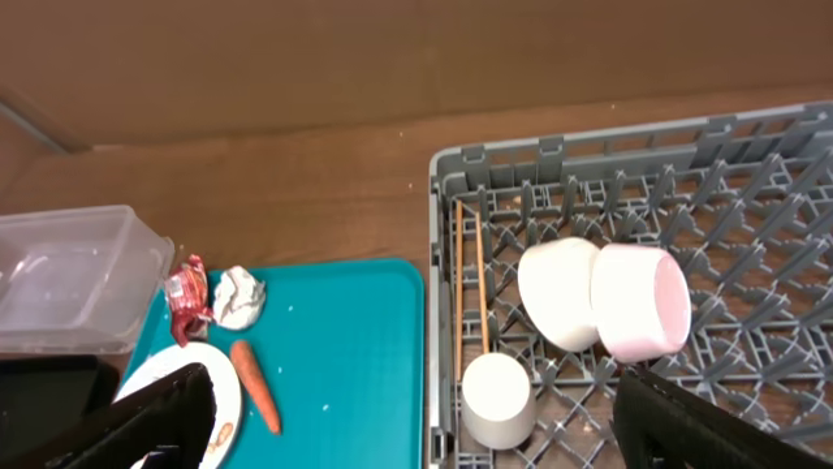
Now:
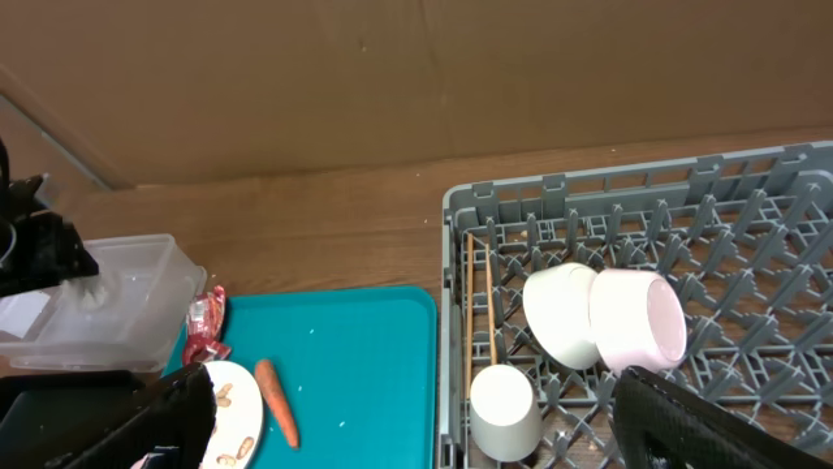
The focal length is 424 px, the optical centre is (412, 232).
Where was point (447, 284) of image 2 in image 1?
[435, 260]
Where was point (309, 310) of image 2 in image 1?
[286, 285]
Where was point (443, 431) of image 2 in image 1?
[433, 422]
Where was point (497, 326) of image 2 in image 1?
[489, 303]
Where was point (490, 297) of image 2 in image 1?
[481, 273]
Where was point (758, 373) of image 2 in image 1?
[760, 350]
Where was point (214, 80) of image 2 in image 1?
[166, 26]
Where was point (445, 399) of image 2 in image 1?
[435, 386]
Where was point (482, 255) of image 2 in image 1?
[472, 225]
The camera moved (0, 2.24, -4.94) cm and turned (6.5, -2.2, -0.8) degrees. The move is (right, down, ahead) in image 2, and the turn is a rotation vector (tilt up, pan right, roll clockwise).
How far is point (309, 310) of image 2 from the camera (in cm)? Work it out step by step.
Match in image 1: (286, 285)
Lens distortion: small
Corrected for the turn = (286, 285) rotated by (-6.5, 2.2, 0.8) degrees = (300, 332)
Parallax in y = 332 - 310 = 22 px
Pixels from centre = 332 - 232 = 100 px
Depth = (focal length × move down - pixels from centre × move ahead) / parallax = (424 × 2.24 - 100 × (-4.94)) / 22 = (949.76 - (-494)) / 22 = 1443.76 / 22 = 65.6 cm
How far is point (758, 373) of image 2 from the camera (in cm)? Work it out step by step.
Match in image 1: (760, 350)
Lens distortion: small
Corrected for the turn = (760, 350) rotated by (-6.5, 2.2, 0.8) degrees = (801, 414)
Parallax in x = 801 - 758 = 43 px
Pixels from centre = 801 - 412 = 389 px
Depth = (focal length × move right - pixels from centre × move ahead) / parallax = (424 × 0 - 389 × (-4.94)) / 43 = (0 - (-1921.66)) / 43 = 1921.66 / 43 = 44.7 cm
